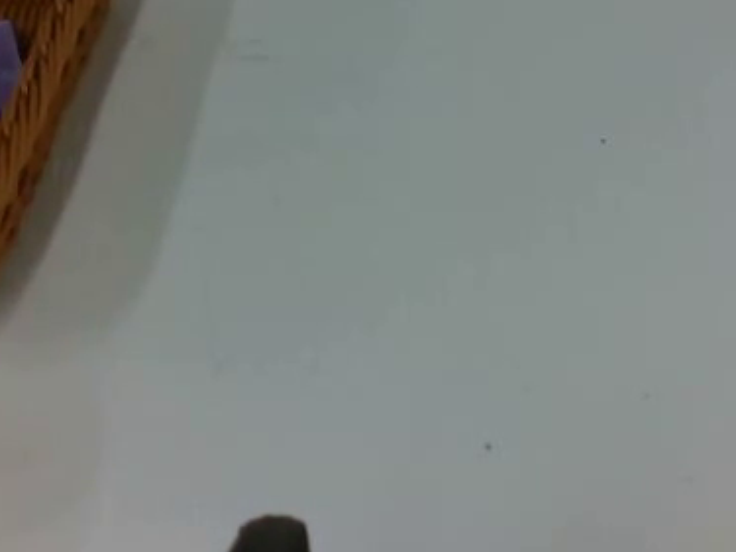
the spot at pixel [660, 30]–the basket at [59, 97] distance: 29 cm
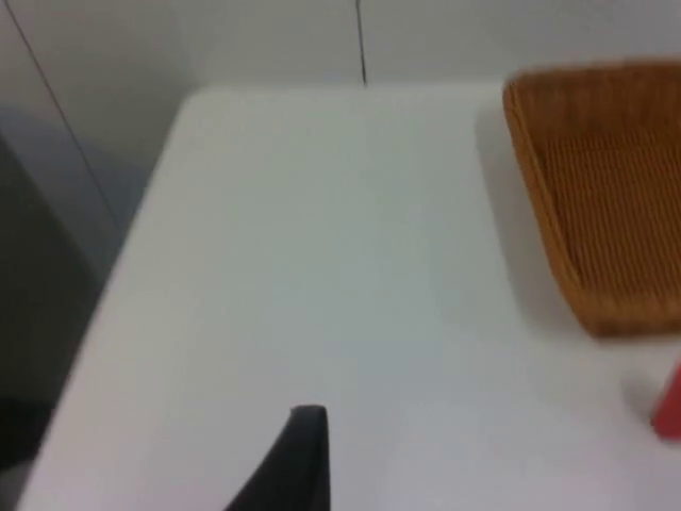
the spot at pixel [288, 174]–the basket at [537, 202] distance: 26 cm
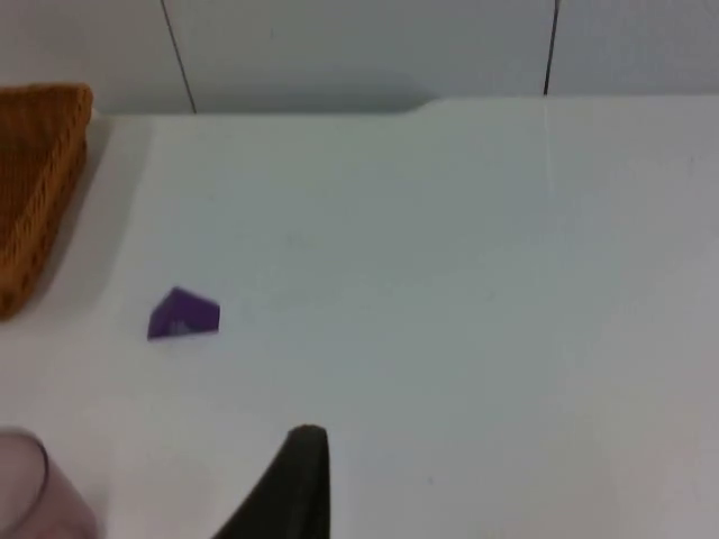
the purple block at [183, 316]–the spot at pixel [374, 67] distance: 35 cm
